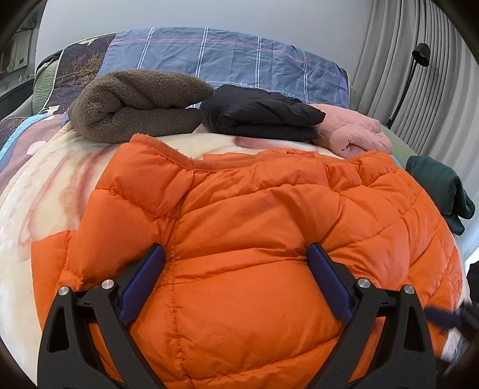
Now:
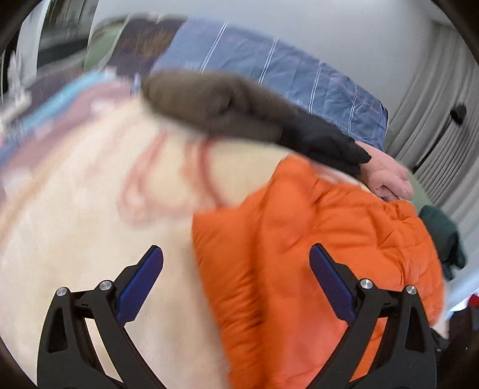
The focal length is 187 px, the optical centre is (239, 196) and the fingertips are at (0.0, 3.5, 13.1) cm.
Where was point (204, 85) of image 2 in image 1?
[86, 91]
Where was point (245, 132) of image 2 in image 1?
[146, 130]
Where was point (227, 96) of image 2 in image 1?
[107, 94]
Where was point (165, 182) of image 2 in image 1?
[46, 211]
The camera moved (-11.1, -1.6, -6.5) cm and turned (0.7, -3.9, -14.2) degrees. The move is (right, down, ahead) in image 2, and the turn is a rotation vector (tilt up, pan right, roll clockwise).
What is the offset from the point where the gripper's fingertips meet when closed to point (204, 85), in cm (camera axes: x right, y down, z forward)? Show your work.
Match in image 1: (86, 91)
Lens distortion: too large to triangulate
Depth ≈ 24.1 cm
Right of the camera ≈ -5.2 cm
Down from the camera ≈ -16.7 cm
From the fingertips = (right, down, depth) − fingertips = (-5.2, -16.7, 24.1) − (0.0, 3.5, 13.1) = (-5.2, -20.2, 11.0) cm
Between the fingers? no
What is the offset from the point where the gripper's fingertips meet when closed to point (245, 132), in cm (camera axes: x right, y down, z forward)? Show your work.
Match in image 1: (146, 130)
Lens distortion: too large to triangulate
Depth ≈ 33.7 cm
Right of the camera ≈ 1.3 cm
Down from the camera ≈ -12.0 cm
From the fingertips = (right, down, depth) − fingertips = (1.3, -12.0, 33.7) − (0.0, 3.5, 13.1) = (1.3, -15.5, 20.6) cm
Between the fingers? no
